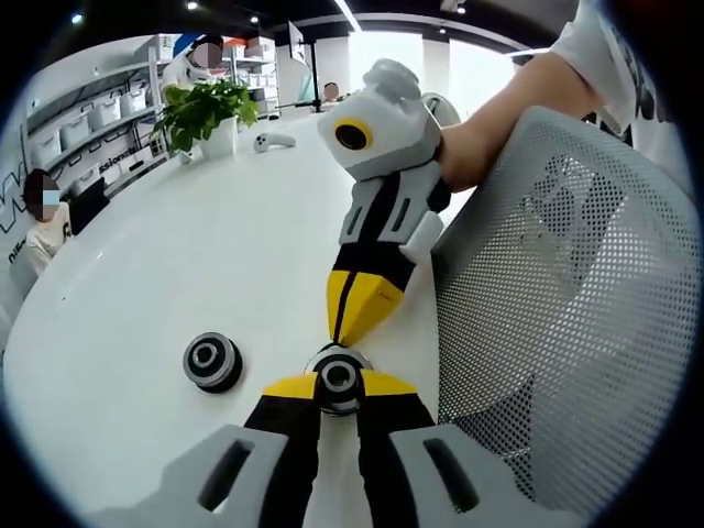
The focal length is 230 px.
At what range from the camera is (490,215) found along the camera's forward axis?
18.2 cm

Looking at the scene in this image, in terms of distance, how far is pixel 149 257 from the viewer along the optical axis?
0.242 m

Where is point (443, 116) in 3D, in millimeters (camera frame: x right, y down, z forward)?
(316, -507, 609)

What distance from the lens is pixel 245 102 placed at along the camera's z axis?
554mm

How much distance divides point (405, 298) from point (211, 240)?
0.793ft

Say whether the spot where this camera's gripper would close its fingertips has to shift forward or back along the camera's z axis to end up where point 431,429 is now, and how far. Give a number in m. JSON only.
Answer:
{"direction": "back", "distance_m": 0.060}

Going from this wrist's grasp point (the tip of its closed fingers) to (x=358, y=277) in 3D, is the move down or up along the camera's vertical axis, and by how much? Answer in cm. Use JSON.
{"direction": "up", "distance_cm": 5.3}

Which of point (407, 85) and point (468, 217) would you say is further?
point (468, 217)

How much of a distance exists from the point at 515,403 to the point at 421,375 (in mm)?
69

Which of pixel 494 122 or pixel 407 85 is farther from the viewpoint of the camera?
pixel 494 122

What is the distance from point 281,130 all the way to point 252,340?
1038 millimetres

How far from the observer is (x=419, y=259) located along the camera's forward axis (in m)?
0.134

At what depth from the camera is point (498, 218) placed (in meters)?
0.173

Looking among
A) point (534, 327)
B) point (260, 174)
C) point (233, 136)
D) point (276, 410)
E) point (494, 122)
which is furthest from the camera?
point (233, 136)

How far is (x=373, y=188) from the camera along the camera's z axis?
0.175m

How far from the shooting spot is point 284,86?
11.538 feet

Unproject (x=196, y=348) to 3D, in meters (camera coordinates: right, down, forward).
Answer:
(-0.105, 0.055, 0.129)

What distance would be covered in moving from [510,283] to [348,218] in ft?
0.455

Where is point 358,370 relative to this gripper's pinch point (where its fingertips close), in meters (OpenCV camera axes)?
(0.002, 0.000, 0.010)

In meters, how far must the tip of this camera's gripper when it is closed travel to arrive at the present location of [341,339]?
0.027

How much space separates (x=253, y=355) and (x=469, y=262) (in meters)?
0.202

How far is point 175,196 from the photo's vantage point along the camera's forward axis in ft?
1.344

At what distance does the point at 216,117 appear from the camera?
0.501 meters

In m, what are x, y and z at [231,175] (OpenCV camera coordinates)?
(-0.267, -0.211, 0.453)

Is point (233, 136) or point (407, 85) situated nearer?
point (407, 85)

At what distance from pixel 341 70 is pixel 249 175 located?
5.031m

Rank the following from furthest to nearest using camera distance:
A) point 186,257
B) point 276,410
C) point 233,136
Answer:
point 233,136
point 186,257
point 276,410
